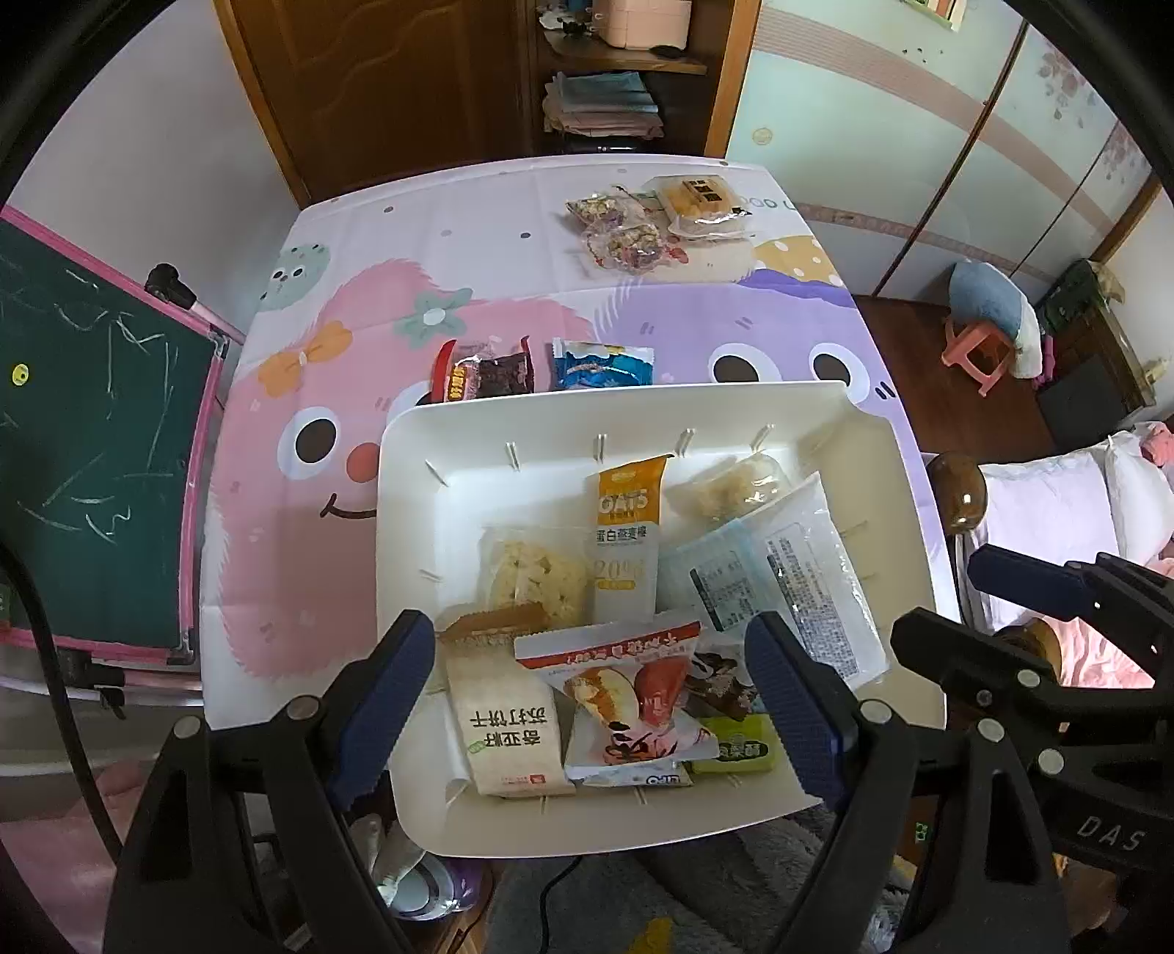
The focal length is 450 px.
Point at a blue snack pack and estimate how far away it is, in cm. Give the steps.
Pixel: (580, 362)
Edge pixels: (554, 363), (652, 363)
Apparent size = 652 - 554 = 98 px
Physical size ≈ 7.7 cm
Distance = focal length · physical size / apparent size = 450 · 7.7 / 98 = 35.4 cm
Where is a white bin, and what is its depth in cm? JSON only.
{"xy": [467, 468], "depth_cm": 30.9}
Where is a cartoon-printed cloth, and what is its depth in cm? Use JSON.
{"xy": [397, 269], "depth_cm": 39.3}
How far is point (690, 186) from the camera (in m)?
0.386
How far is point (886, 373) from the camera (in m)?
0.360
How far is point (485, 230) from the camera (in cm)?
41.1
